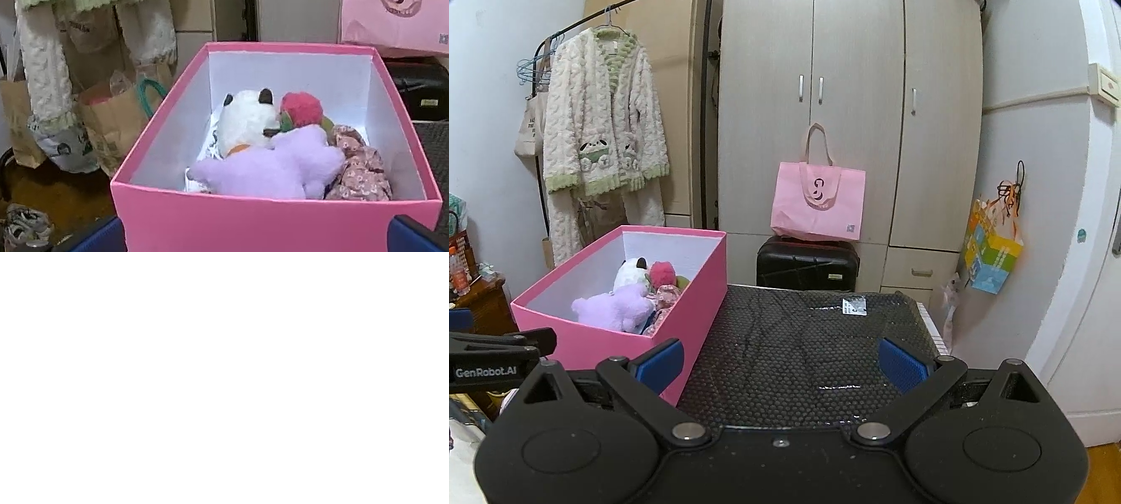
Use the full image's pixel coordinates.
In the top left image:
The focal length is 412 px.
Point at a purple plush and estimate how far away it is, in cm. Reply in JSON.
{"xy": [274, 165], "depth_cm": 30.8}
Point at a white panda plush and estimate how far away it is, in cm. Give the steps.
Pixel: (246, 119)
Endpoints: (215, 129), (277, 112)
Apparent size = √((277 - 215)² + (129 - 112)²) = 64 px
Real size ≈ 6.7 cm
Depth = focal length · real size / apparent size = 412 · 6.7 / 64 = 43.1 cm
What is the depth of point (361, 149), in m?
0.347
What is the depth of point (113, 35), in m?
1.385
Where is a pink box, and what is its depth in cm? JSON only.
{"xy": [246, 234], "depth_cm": 24.2}
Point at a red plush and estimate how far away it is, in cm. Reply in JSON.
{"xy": [302, 107], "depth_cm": 40.5}
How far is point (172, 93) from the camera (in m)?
0.365
